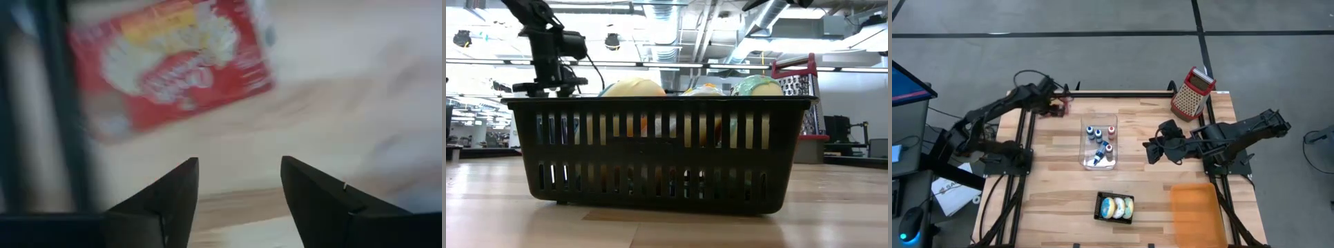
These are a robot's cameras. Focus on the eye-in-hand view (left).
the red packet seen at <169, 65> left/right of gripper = left
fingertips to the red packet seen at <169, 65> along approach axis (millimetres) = 101
